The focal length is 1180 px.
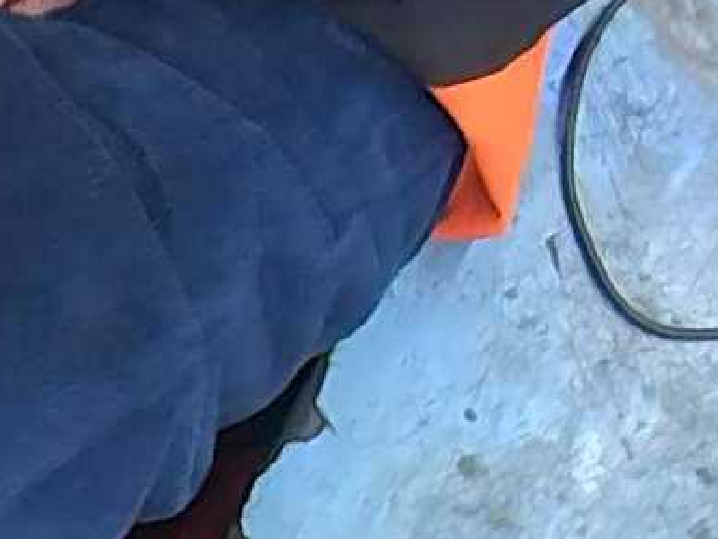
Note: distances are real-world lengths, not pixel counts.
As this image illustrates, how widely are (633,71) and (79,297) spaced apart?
0.716 feet

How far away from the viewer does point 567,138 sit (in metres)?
0.329

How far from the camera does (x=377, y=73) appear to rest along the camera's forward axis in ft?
0.811

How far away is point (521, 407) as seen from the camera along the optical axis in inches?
12.32

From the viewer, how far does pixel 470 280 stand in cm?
32.1

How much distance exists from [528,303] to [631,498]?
0.192 feet

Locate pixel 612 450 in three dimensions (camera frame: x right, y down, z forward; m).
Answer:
(0.068, 0.048, 0.315)

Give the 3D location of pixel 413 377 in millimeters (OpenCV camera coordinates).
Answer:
(15, 29, 315)

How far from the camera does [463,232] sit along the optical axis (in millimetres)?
297

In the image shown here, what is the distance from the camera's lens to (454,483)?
30.9cm

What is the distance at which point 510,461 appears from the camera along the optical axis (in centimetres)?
31.0

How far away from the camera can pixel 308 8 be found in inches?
9.38

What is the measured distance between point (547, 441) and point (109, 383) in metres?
0.172

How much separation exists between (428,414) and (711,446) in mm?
77

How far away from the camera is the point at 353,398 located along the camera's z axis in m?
0.310

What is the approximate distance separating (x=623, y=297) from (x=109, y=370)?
0.189m

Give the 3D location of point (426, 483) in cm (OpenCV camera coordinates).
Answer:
(1.8, 5.6, 30.9)

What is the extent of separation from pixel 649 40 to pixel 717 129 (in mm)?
33
